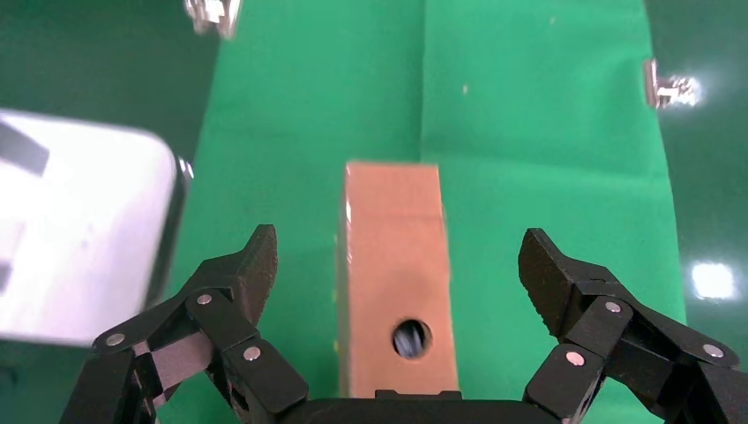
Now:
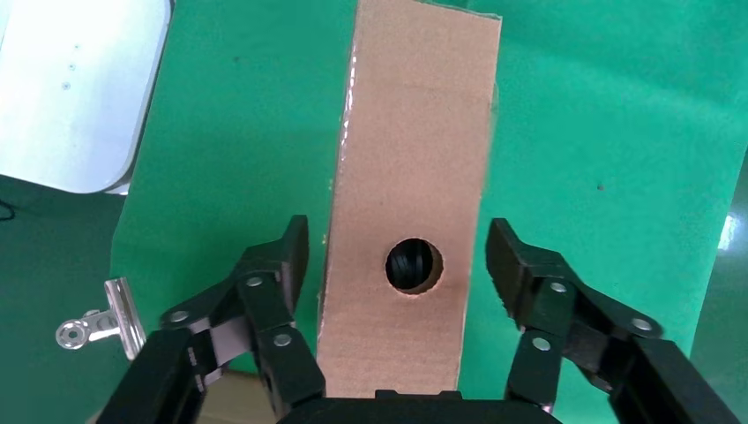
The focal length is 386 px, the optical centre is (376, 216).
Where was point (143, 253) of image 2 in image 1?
hidden
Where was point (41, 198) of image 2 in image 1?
[53, 351]
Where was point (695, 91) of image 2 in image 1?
[616, 169]
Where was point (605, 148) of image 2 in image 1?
[559, 226]
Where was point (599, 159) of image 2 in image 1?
[556, 236]
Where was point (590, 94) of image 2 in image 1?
[533, 184]
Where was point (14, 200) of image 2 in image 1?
[26, 358]
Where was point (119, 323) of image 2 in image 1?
out of view
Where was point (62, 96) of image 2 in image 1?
[78, 255]
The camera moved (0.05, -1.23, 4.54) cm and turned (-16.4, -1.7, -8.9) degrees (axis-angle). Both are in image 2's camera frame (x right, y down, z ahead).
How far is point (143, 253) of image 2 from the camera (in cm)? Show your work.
In image 1: hidden, so can't triangulate
Estimated depth ≈ 38.1 cm
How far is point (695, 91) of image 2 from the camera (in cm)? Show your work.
In image 1: (616, 169)
Lens distortion: small
With the camera's turn undone = (616, 169) rotated by (16.4, 1.7, 8.9) degrees = (663, 91)
Shift in x = 663 - 695 = -32 px
Pixels from centre = 663 - 376 = 287 px
Depth = (focal length × move right - pixels from centre × move ahead) / shift = (386 × 0.05 - 287 × 4.54) / (-32) = (19.3 - 1302.98) / (-32) = -1283.68 / (-32) = 40.1 cm
